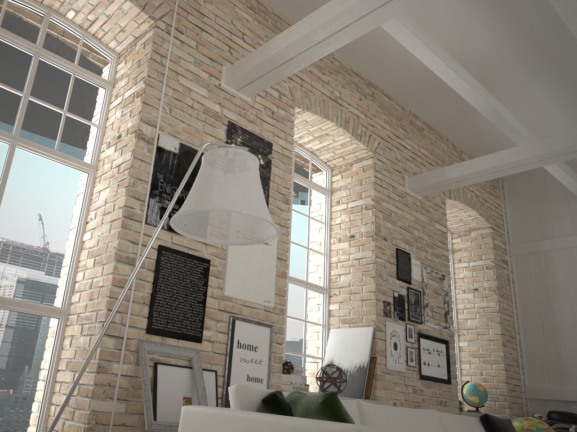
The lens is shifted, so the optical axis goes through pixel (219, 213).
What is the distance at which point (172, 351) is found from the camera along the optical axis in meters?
3.75

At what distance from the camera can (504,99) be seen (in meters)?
6.64

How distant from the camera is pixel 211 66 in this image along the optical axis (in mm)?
4696

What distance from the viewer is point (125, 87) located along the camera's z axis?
176 inches

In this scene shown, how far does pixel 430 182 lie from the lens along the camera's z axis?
6.31 meters

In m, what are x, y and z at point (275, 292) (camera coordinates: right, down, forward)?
(0.51, 0.72, 4.61)

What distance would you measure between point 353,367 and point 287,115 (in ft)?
9.12

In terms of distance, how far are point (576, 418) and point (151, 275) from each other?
6375mm

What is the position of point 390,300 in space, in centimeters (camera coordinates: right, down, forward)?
(196, 100, 577)

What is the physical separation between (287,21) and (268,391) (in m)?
4.32

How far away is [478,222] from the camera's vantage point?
807 centimetres

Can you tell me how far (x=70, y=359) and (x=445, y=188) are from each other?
5.00 meters

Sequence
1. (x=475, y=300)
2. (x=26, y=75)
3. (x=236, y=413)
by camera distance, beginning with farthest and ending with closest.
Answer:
(x=475, y=300)
(x=26, y=75)
(x=236, y=413)

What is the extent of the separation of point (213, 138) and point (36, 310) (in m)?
2.07

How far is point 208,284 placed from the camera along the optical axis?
4130mm

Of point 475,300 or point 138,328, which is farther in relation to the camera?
point 475,300

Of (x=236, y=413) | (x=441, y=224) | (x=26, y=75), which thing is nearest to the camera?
(x=236, y=413)

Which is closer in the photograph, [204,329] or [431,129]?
[204,329]

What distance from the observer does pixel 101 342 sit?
3.43 metres

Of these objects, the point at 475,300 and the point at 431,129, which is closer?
the point at 431,129

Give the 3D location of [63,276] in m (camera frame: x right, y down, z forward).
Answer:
(-1.26, 0.51, 4.08)

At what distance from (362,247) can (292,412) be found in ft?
13.1

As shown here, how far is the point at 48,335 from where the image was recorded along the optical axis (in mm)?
3900
